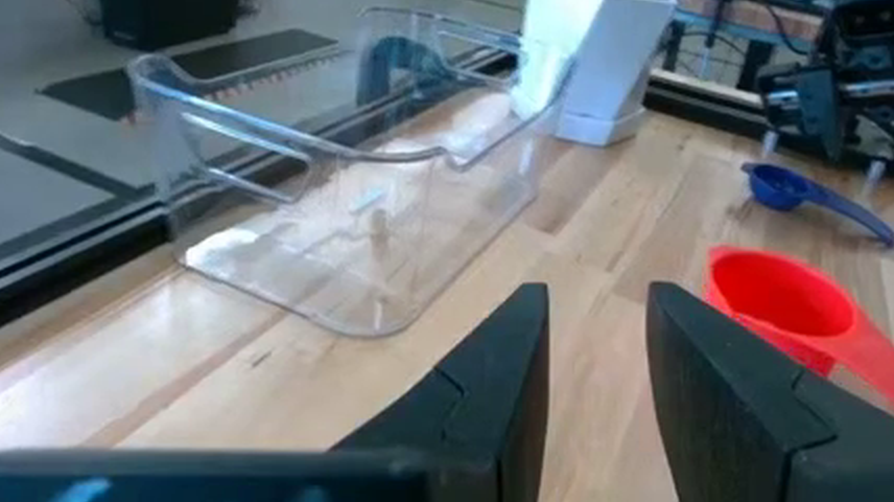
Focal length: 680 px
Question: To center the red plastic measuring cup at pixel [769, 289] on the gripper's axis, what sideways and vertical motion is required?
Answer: 11.9 centimeters right and 12.6 centimeters down.

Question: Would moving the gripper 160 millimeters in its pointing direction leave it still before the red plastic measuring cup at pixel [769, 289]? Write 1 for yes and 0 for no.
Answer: 1

